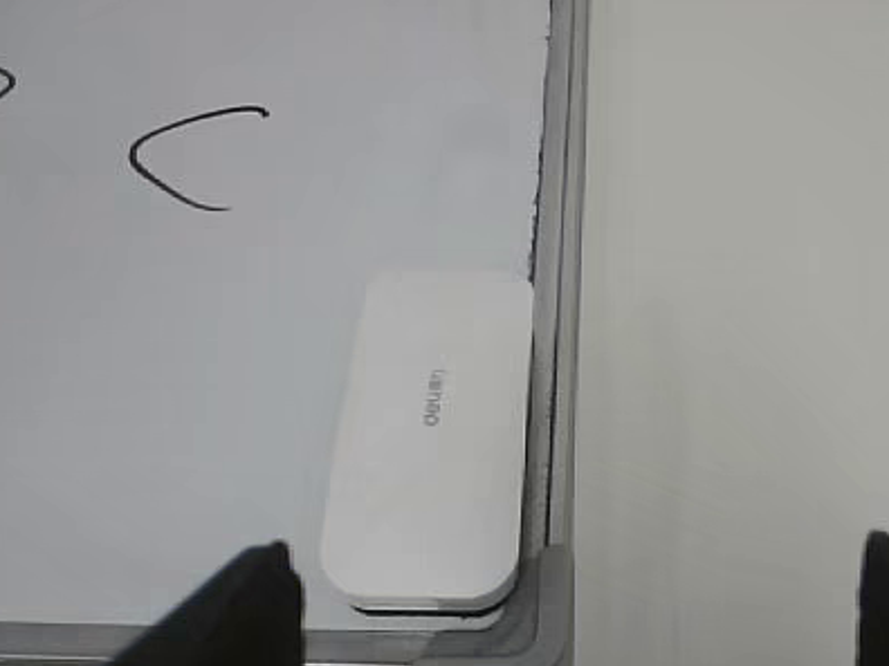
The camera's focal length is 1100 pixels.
* **planar fingertip move to the grey corner cap:** Left by 19 mm, down by 136 mm.
* **gripper advance needed to reach the grey corner cap:** 167 mm.
* **end effector approach offset of the eraser:** 217 mm.
* **lateral correction for the eraser:** Left.
